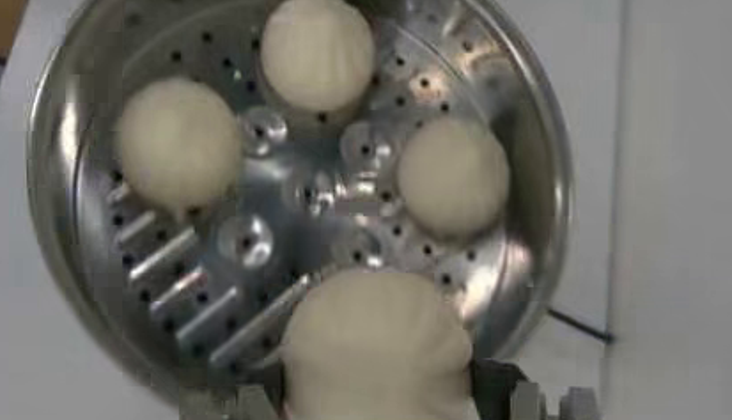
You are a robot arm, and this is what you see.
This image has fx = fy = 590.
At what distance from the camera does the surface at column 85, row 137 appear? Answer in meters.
0.346 meters
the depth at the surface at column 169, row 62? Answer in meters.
0.384 meters
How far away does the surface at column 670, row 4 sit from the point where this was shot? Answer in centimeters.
59.9 centimeters
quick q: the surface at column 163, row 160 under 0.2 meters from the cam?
no
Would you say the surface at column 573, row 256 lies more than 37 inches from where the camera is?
no
